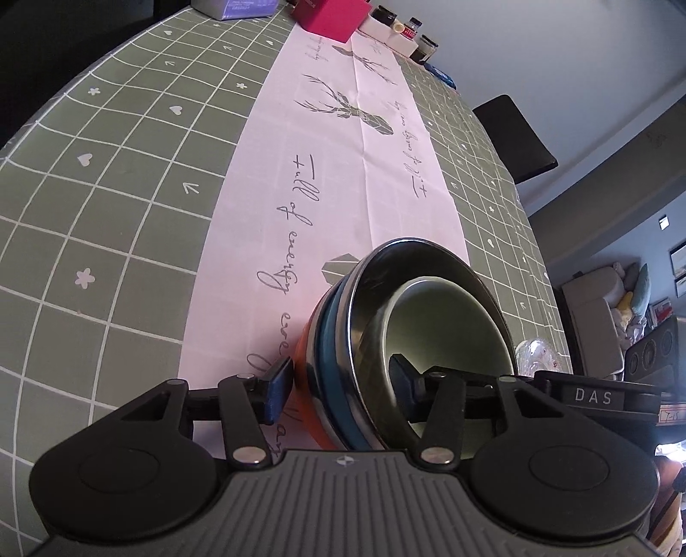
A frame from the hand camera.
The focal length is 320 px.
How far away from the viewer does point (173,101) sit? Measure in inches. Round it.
10
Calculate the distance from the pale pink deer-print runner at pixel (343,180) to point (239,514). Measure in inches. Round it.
13
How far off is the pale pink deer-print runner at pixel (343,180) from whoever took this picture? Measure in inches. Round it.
13
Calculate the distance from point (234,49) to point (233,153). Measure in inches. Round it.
10
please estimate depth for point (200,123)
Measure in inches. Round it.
10
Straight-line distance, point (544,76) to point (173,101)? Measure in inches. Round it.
52
